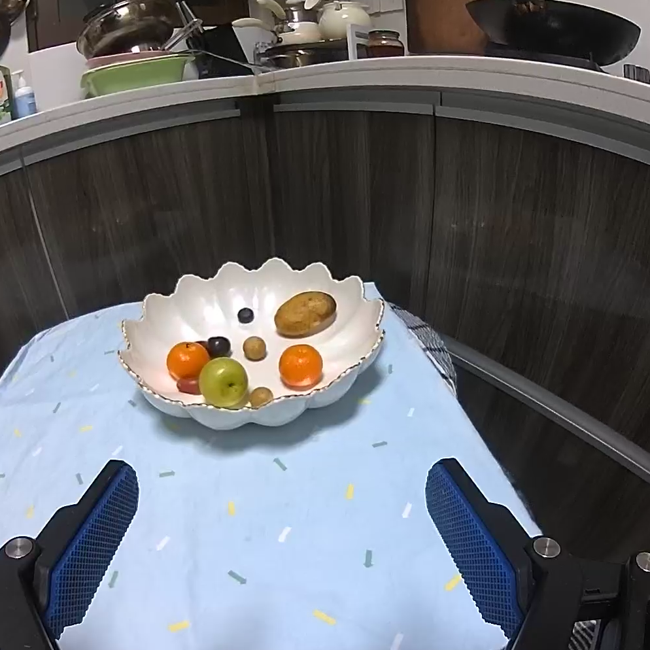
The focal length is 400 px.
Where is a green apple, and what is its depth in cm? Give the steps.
Location: (223, 383)
Opposite edges: (198, 383), (248, 383)
Size in pixels = 248 - 198 = 50 px
True size ~ 4.8 cm
Distance = focal length * true size / size in pixels = 400 * 4.8 / 50 = 38.4 cm
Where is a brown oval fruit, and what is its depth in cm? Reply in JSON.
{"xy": [305, 314], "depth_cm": 47.3}
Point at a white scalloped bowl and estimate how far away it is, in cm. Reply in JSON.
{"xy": [341, 385], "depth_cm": 33.9}
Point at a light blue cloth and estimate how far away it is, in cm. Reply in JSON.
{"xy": [276, 555], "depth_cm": 27.0}
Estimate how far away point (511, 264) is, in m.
0.422
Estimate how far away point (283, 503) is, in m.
0.310
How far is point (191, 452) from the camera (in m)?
0.363
